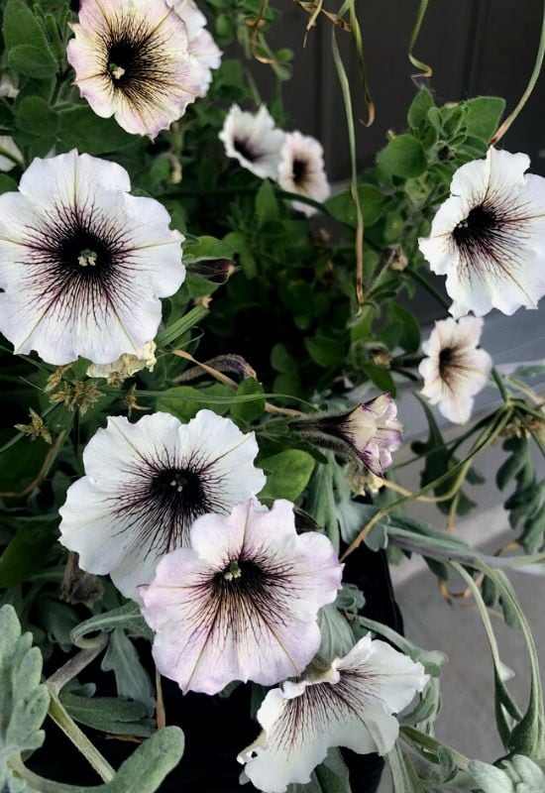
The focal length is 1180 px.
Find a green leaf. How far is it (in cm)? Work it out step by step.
Location: (108, 714)
Endpoints: (60, 701), (154, 727)
Size in the image = sqrt((154 - 60)**2 + (727 - 701)**2) = 98 px
True size ~ 3.6 cm
Distance = focal length * true size / size in the image = 1180 * 3.6 / 98 = 43.3 cm
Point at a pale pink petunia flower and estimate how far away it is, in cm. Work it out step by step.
Location: (241, 600)
Endpoints: (160, 671), (316, 532)
Size in the image = sqrt((316 - 160)**2 + (671 - 532)**2) = 209 px
True size ~ 6.8 cm
Distance = focal length * true size / size in the image = 1180 * 6.8 / 209 = 38.4 cm
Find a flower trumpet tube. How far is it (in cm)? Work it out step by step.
Location: (357, 431)
Endpoints: (289, 426), (401, 435)
Size in the image = sqrt((401 - 289)**2 + (435 - 426)**2) = 112 px
True size ~ 3.9 cm
Distance = focal length * true size / size in the image = 1180 * 3.9 / 112 = 41.1 cm
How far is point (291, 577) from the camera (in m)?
0.385
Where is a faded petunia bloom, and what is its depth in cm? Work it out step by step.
Location: (153, 490)
Endpoints: (69, 549), (252, 432)
Size in the image = sqrt((252 - 69)**2 + (549 - 432)**2) = 217 px
True size ~ 7.2 cm
Distance = focal length * true size / size in the image = 1180 * 7.2 / 217 = 39.2 cm
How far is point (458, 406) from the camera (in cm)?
55.0
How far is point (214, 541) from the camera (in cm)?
37.0
